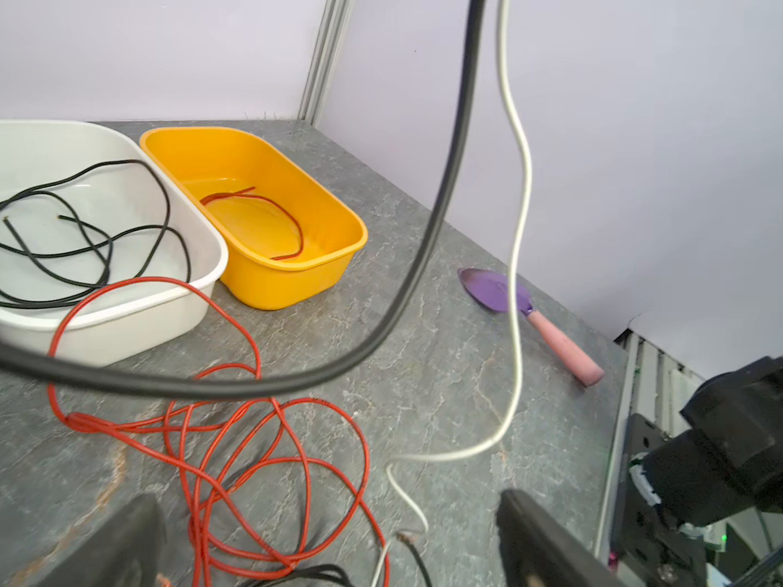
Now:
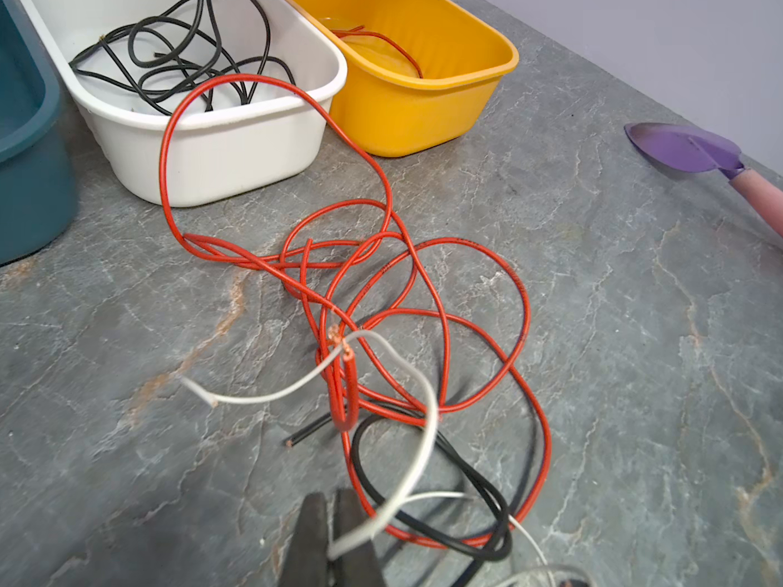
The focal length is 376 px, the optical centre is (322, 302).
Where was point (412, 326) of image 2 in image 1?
[281, 473]
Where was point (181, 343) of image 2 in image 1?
[58, 522]
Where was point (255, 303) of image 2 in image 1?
[137, 469]
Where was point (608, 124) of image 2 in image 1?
[446, 268]
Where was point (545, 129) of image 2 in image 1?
[398, 276]
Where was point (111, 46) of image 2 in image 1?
[12, 206]
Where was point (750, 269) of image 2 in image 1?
[542, 388]
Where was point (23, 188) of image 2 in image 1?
out of view
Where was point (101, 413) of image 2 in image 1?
out of view
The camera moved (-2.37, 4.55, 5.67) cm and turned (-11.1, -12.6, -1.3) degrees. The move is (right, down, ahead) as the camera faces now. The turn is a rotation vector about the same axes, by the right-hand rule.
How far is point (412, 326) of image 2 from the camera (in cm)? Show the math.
In image 1: (281, 473)
Lens distortion: small, but non-square pixels can throw off triangulation
Depth ≈ 22.1 cm
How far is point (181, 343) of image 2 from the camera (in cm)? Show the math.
In image 1: (58, 522)
Lens distortion: small, but non-square pixels can throw off triangulation
Depth ≈ 19.0 cm
